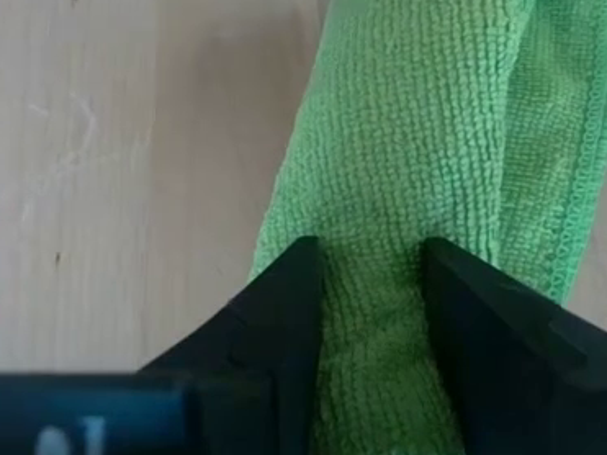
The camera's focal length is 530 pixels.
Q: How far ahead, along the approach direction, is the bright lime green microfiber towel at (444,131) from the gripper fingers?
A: 0.007 meters.
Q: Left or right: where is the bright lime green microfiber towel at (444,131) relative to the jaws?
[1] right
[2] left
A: [1]
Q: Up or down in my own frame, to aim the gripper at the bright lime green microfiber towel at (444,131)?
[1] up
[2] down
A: [1]
